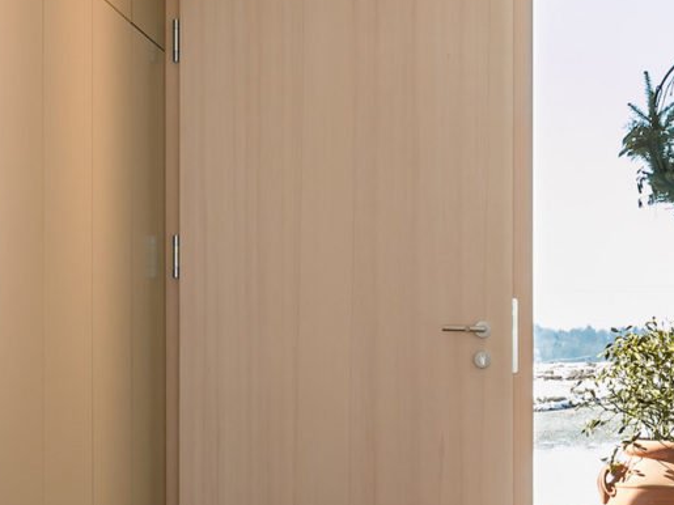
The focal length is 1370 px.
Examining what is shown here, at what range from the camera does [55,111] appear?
3.39 m

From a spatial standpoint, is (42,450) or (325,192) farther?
(325,192)

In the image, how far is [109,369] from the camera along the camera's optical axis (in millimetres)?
3787

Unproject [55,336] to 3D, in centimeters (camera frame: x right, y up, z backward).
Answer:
(-67, -20, -334)

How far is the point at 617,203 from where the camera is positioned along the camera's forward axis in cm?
533

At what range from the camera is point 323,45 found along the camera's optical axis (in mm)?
4379

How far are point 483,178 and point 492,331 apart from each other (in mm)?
484

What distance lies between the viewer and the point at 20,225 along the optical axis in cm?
313

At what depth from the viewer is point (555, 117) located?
5329mm

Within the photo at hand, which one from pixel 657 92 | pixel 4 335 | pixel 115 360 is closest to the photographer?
pixel 4 335

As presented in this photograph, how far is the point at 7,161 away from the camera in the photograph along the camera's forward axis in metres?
3.07

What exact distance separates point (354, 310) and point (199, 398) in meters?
0.56

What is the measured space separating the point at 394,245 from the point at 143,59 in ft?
3.09

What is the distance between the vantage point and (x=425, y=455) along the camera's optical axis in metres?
4.26

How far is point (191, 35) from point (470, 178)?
3.25ft

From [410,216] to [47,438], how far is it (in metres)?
1.49

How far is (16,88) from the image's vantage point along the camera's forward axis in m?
3.13

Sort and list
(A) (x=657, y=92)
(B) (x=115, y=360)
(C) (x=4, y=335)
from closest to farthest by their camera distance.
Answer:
1. (C) (x=4, y=335)
2. (B) (x=115, y=360)
3. (A) (x=657, y=92)

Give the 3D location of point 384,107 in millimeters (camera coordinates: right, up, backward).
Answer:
(151, 456, -4350)

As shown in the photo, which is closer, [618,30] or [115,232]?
[115,232]

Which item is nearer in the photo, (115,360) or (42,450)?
(42,450)

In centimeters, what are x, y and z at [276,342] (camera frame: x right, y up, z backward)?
(-19, -28, -435)

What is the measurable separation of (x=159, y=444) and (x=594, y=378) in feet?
5.03
